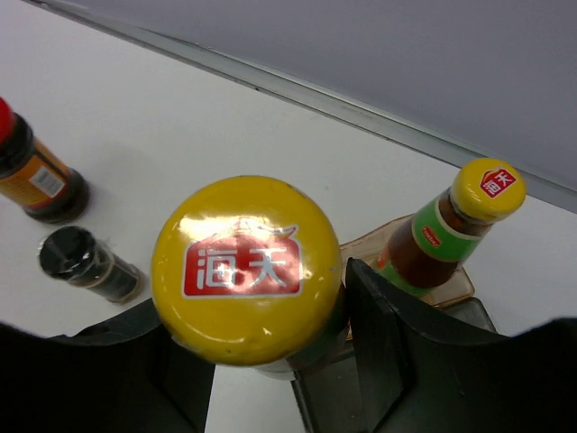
Input: Estimate the shaker at (89, 262)'s real width, not how big it looks in the image.
1: 4 cm
2: 2 cm
Output: 1: 4 cm
Input: Where along the depth axis is the tall yellow-capped bottle at (246, 266), counting from the camera?
1: 7 cm
2: 23 cm
3: 13 cm
Output: 1: 7 cm
Input: Compute the depth of the jar at (32, 176) in camera coordinates.
1: 120 cm
2: 31 cm
3: 61 cm
Output: 2: 31 cm
Input: Where along the depth axis is the shaker at (89, 262), counting from the camera?
1: 16 cm
2: 26 cm
Output: 2: 26 cm
